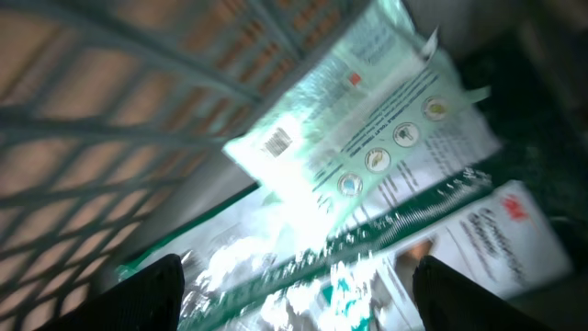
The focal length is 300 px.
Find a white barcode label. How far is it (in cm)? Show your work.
Pixel: (277, 145)
Edge pixels: (269, 152), (286, 134)
Size in the image = √((286 − 269)² + (152 − 134)²) = 25 px
Actual size ≈ 1.5 cm
Distance = focal length × actual size ÷ size in the image = 300 × 1.5 ÷ 25 = 18.0 cm
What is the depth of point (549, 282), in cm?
16.4
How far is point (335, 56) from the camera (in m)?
0.160
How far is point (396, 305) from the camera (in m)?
0.177
